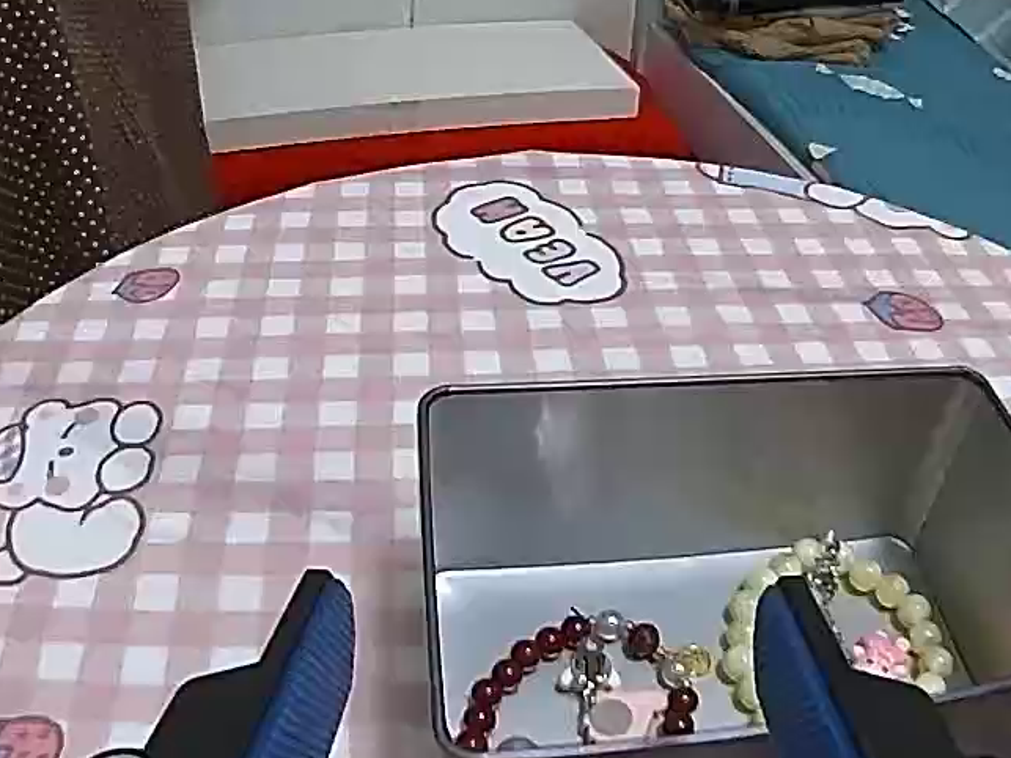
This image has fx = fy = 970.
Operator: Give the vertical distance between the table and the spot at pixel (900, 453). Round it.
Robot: Roughly 0.04 m.
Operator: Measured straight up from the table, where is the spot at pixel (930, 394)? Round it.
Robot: Roughly 0.06 m.
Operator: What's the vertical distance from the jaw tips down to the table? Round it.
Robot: Roughly 0.10 m.
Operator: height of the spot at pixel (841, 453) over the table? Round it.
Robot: Roughly 0.04 m.
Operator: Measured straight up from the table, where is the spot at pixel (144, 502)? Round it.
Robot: Roughly 0.00 m.
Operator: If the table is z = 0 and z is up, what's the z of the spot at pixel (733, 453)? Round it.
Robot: Roughly 0.04 m.
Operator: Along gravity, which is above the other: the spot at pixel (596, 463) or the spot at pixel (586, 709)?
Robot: The spot at pixel (596, 463).
